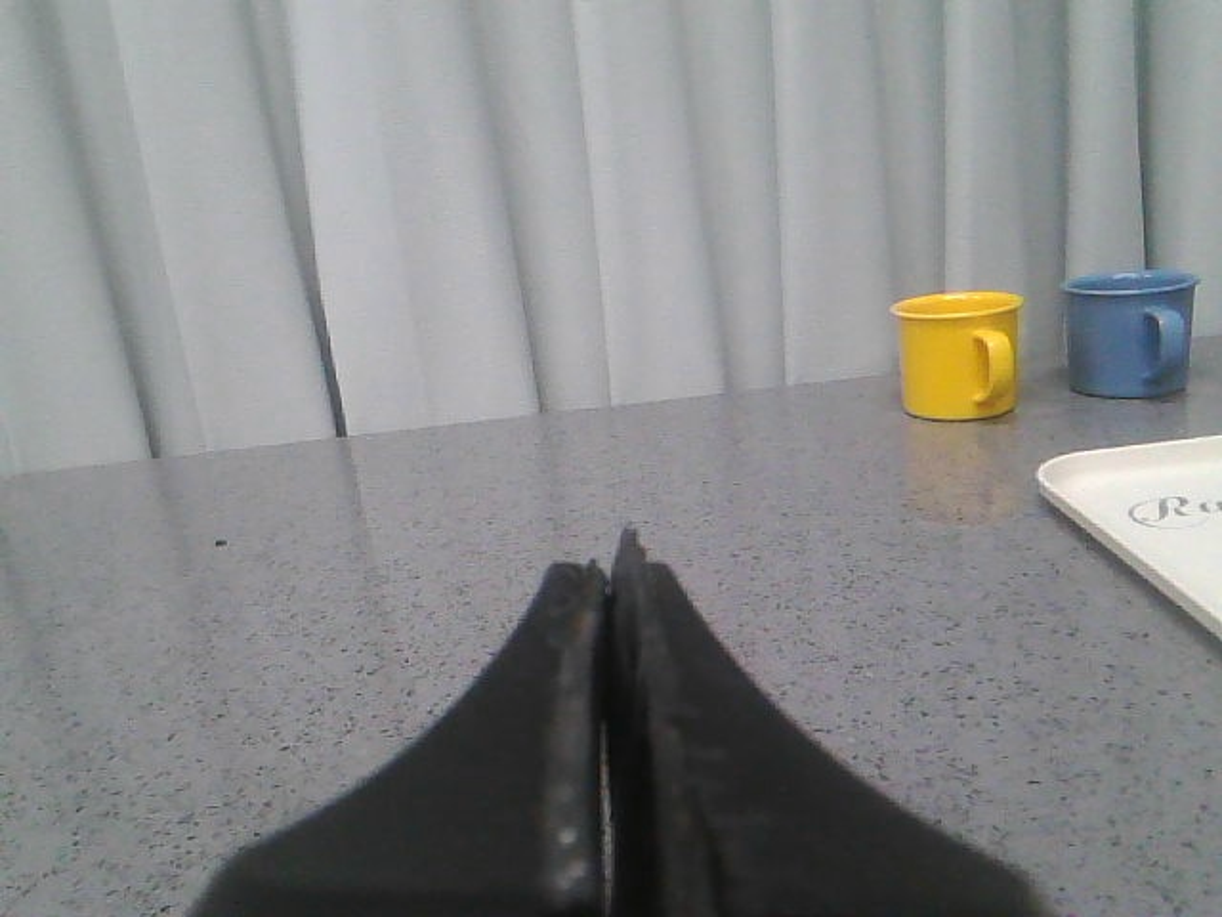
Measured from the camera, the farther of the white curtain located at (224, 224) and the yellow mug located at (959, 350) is the white curtain.
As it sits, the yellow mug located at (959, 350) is 0.066 meters tall.
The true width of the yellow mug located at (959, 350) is 0.069 meters.
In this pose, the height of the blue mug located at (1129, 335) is 0.066 meters.
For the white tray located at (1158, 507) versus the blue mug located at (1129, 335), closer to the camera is the white tray.
